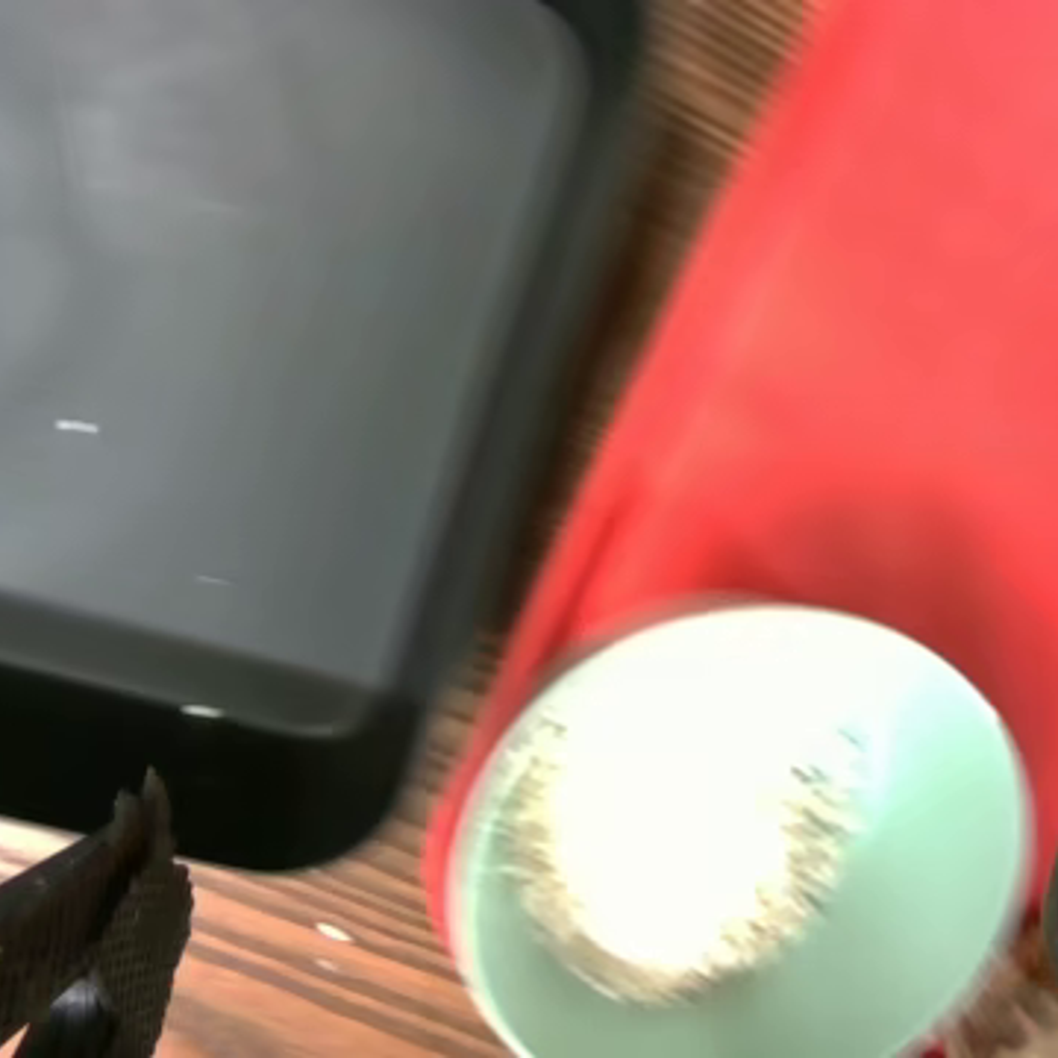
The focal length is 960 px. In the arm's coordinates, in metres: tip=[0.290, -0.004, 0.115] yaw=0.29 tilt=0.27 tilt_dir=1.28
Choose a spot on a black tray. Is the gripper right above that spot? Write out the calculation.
Black tray: pixel (139, 260)
Spot straight below the gripper: (529, 553)
Error right in the image: about -0.077 m
Error up in the image: about 0.063 m
Image right, in the arm's axes = (cos(yaw), sin(yaw)) = (cos(0.29), sin(0.29)) = (0.958, 0.286)
Image up, in the arm's axes = (-sin(yaw), cos(yaw)) = (-0.286, 0.958)
Move = error right * image right + error up * image up = -0.077 * (0.958, 0.286) + 0.063 * (-0.286, 0.958) = (-0.092, 0.038) m
New position = tip + move = (0.290, -0.004) + (-0.092, 0.038) = (0.198, 0.034) m
Length of the move = sqrt((-0.092)^2 + 0.038^2) = 0.100 m
Lined up (within 0.02 m)? 0.100 >= 0.02, so no
